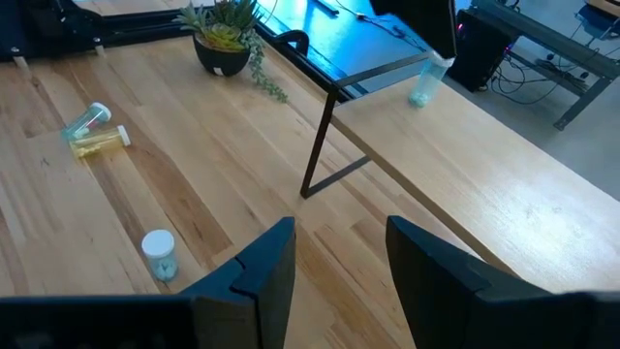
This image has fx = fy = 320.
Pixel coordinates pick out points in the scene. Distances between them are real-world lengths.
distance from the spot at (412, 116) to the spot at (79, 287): 0.385 metres.
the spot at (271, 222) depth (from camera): 0.400 metres.
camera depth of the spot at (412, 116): 0.357 metres.
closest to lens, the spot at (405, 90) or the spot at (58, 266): The spot at (58, 266).
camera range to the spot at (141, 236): 0.348 metres.
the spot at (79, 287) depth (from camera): 0.301 metres.
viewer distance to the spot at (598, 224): 0.306 metres.
